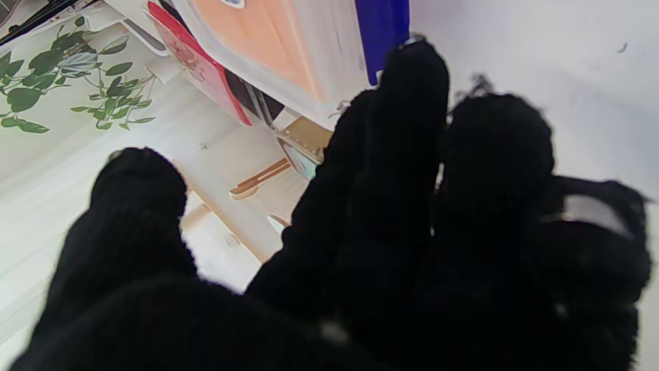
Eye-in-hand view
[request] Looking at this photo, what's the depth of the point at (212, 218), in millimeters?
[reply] Around 677 millimeters.
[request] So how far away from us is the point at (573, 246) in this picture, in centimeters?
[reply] About 6.1 centimeters.
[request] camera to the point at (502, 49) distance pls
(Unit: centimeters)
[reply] The point at (502, 49) sits about 19.4 centimeters away.
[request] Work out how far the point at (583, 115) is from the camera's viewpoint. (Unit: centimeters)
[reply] Around 19.0 centimeters.
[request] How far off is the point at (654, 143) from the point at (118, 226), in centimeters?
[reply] I'd say 21.2 centimeters.
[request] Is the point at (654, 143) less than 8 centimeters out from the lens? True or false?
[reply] false
